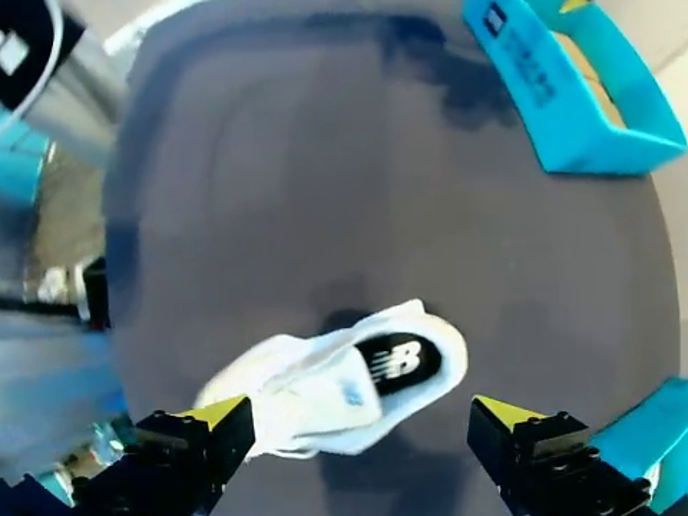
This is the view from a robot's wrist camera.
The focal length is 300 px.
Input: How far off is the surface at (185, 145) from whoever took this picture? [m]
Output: 0.370
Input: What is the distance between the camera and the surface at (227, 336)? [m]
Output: 0.323
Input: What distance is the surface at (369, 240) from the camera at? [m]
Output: 0.338
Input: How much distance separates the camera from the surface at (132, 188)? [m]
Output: 0.362
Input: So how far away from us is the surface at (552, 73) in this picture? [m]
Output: 0.264
